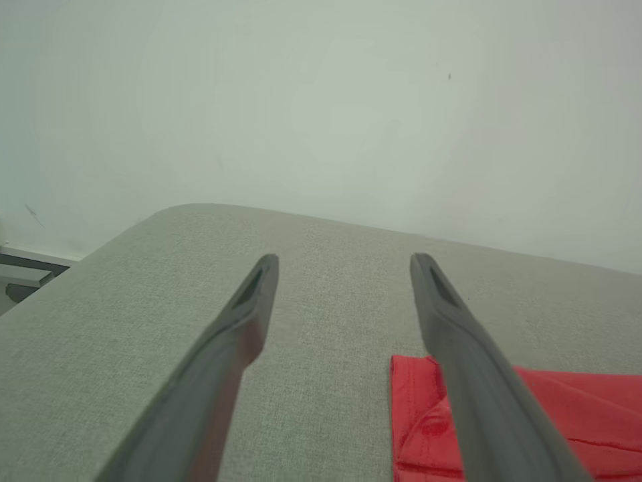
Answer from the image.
Point (476,440) and point (464,226): which is further from the camera?
Point (464,226)
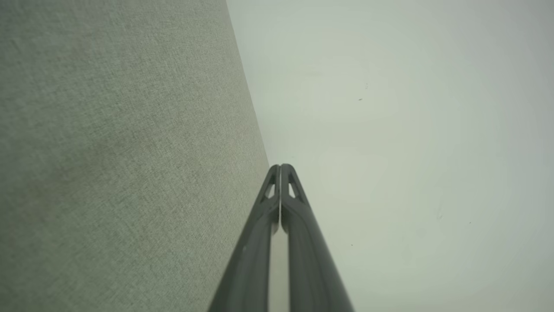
Point (195,121) and point (117,199): which is further from the camera?
Point (195,121)
